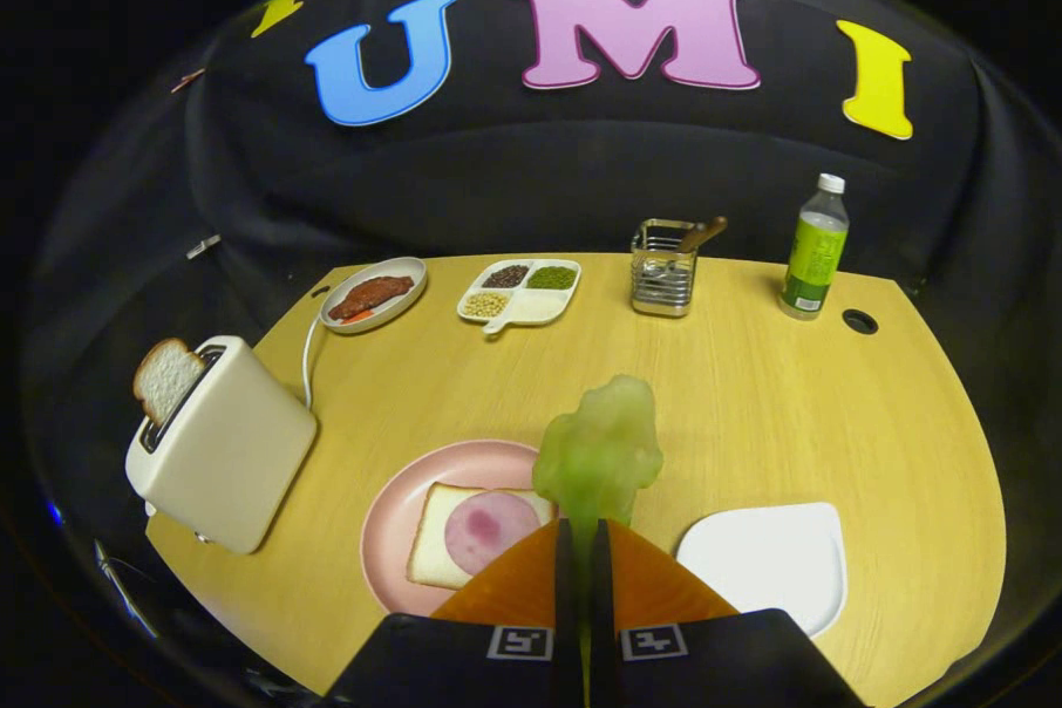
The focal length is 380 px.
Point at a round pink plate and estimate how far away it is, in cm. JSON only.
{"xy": [390, 511], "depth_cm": 28.9}
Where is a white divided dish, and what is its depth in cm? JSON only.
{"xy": [521, 291], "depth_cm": 54.8}
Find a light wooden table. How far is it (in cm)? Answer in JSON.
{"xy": [764, 406], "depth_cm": 36.7}
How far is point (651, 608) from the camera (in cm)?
8.1
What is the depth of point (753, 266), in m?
0.600
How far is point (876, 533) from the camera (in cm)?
23.7
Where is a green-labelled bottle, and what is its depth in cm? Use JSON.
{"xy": [814, 251], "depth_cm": 38.3}
